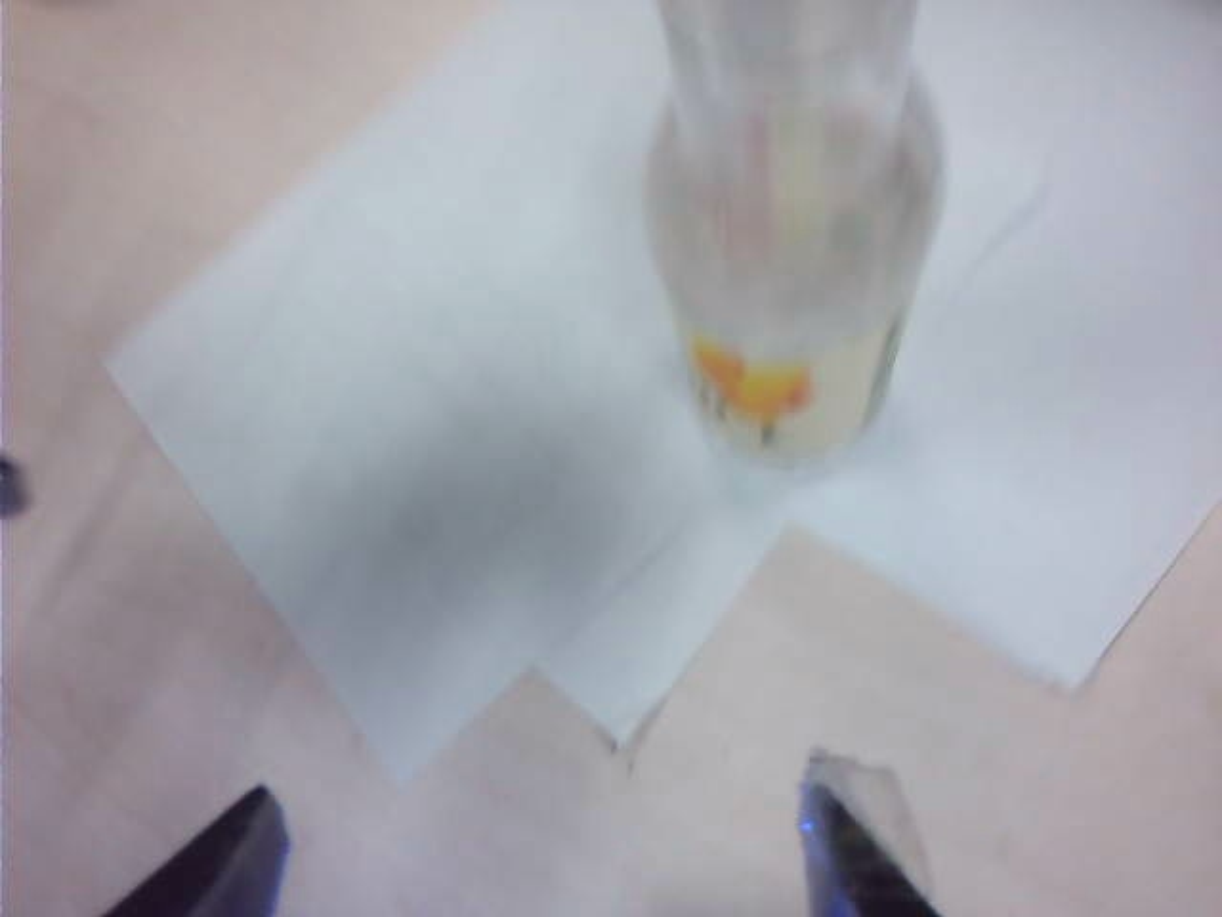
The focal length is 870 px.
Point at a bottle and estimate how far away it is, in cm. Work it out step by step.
Location: (795, 228)
Endpoints: (652, 229), (932, 229)
Span in the image = 932 − 652 = 280 px
True span ≈ 5.7 cm
Distance from the camera = focal length × true span / span in the image = 870 × 5.7 / 280 = 17.7 cm
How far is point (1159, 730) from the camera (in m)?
0.263
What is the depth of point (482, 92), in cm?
35.3
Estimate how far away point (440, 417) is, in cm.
32.6
